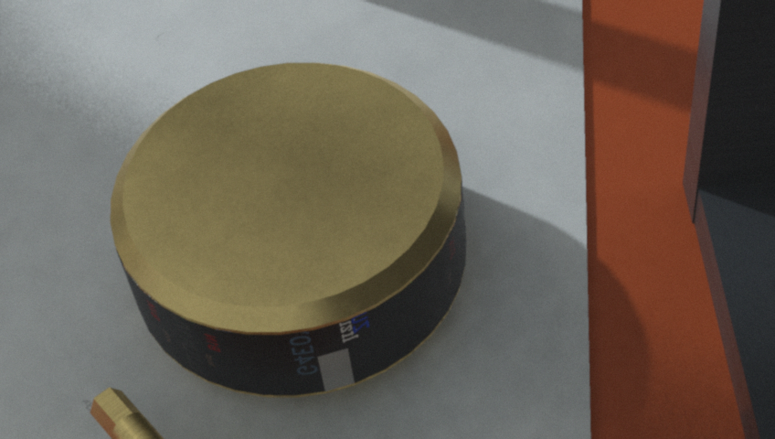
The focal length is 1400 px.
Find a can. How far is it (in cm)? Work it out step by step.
Location: (292, 228)
Endpoints: (118, 254), (463, 205)
Span in the image = sqrt((463 - 118)**2 + (254 - 205)**2) = 348 px
True span ~ 8.1 cm
Distance = focal length * true span / span in the image = 1400 * 8.1 / 348 = 32.6 cm
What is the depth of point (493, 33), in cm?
40.8
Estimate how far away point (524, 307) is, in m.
0.345
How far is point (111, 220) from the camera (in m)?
0.333
